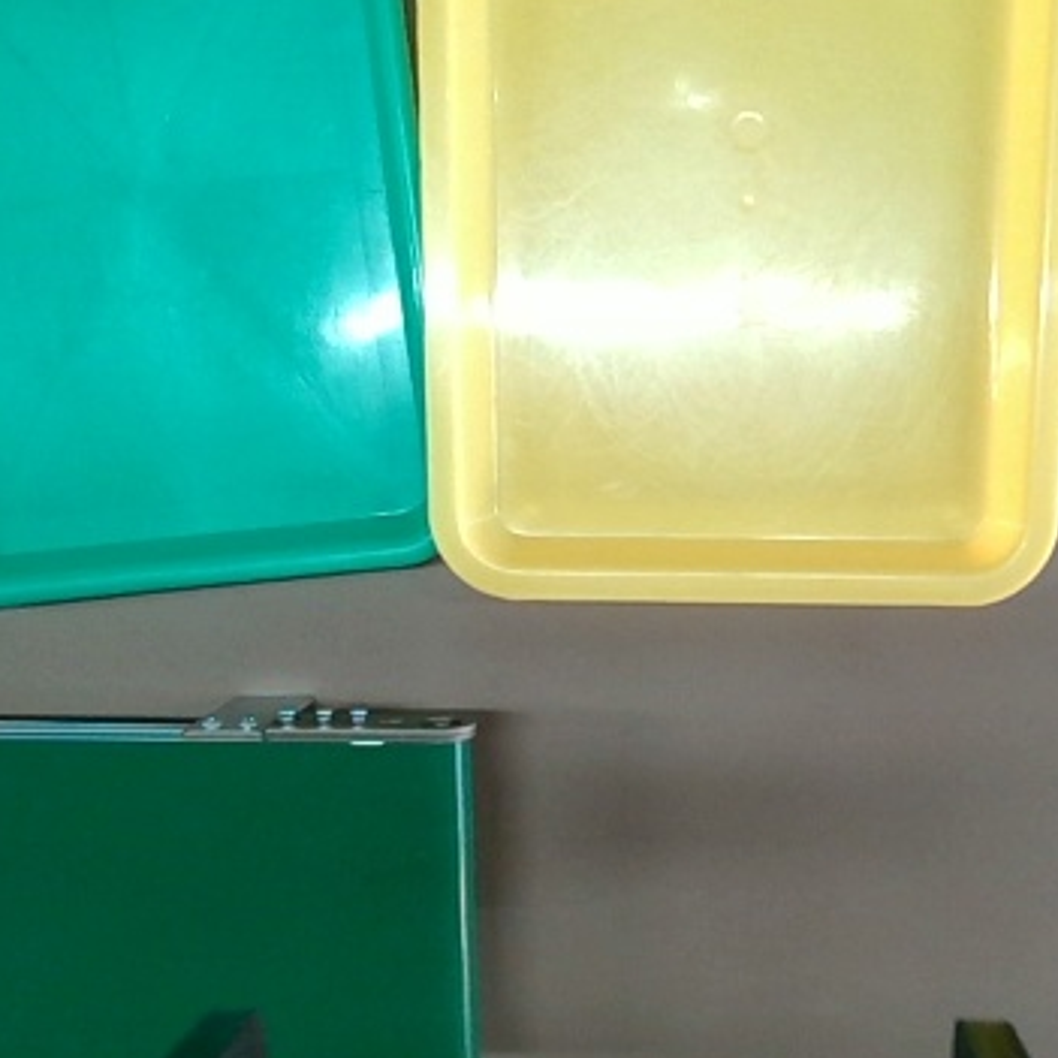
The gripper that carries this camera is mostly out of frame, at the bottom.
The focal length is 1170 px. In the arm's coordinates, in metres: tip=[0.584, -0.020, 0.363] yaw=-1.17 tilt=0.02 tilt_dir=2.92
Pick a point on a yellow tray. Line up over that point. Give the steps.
Yellow tray: at (755, 137)
Where the gripper would land: (676, 647)
Error right in the image ≈ 0.038 m
Error up in the image ≈ 0.217 m
Image right, in the arm's axes = (cos(yaw), sin(yaw)) = (cos(-1.17), sin(-1.17)) = (0.390, -0.921)
Image up, in the arm's axes = (-sin(yaw), cos(yaw)) = (0.921, 0.390)
Move = error right × image right + error up × image up = 0.038 × (0.390, -0.921) + 0.217 × (0.921, 0.390) = (0.215, 0.050) m
Target = tip + move = (0.584, -0.020) + (0.215, 0.050) = (0.799, 0.030) m
Distance to move = √(0.215² + 0.050²) = 0.221 m
Lined up already (within 0.02 m)? 0.221 ≥ 0.02, so no
